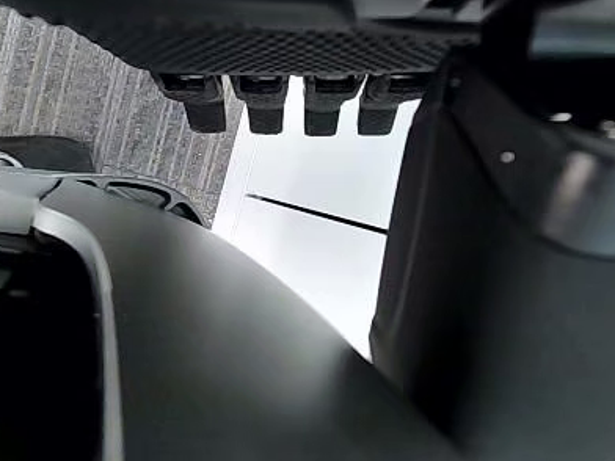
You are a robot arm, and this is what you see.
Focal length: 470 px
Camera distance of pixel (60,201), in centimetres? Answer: Around 9.6 centimetres.
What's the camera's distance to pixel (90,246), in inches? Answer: Roughly 3.1 inches from the viewpoint.
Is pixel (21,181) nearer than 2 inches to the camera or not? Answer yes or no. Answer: no
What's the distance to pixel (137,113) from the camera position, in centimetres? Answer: Approximately 57.4 centimetres.
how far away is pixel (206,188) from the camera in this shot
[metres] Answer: 0.650 metres or so.
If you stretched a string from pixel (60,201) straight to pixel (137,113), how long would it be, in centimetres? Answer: Looks like 52.3 centimetres.
